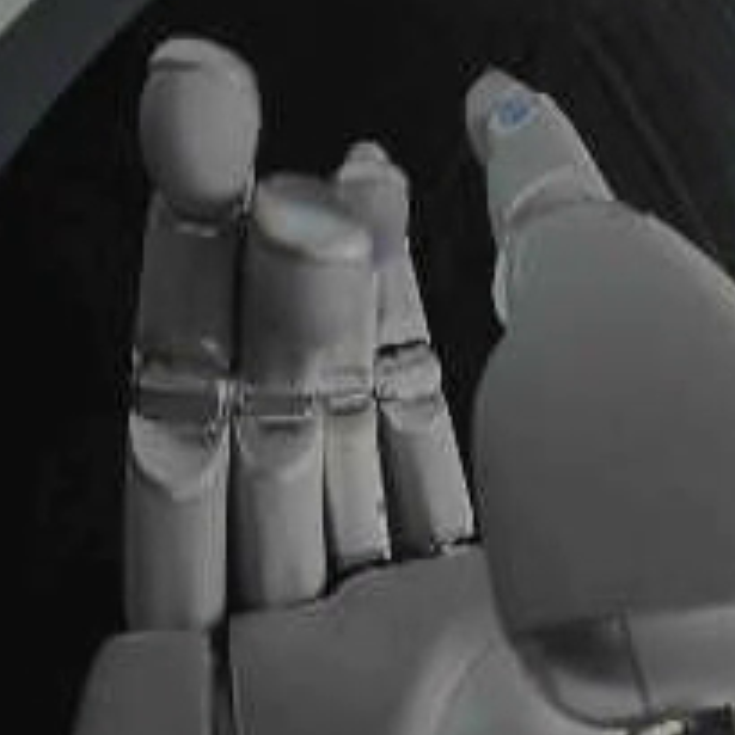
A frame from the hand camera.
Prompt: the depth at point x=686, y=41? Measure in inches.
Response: 39.3 inches

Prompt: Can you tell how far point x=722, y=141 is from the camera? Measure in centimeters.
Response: 103.7 centimeters

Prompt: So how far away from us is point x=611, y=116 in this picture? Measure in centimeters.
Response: 85.0 centimeters

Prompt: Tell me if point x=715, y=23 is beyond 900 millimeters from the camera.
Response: yes

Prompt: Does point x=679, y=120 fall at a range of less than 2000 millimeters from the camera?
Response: yes

